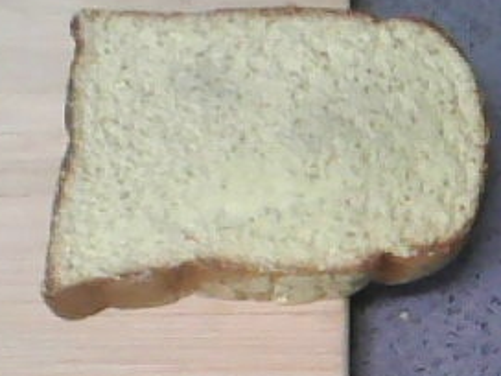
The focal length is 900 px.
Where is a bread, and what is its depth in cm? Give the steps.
Location: (267, 153)
Edge pixels: (63, 164), (483, 159)
Span in pixels = √((483 − 63)² + (164 − 159)²) = 420 px
Physical span ≈ 13.9 cm
Distance = focal length × physical span / span in pixels = 900 × 13.9 / 420 = 29.8 cm
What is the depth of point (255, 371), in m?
0.284
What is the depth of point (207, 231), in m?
0.287
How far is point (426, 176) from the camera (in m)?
0.299
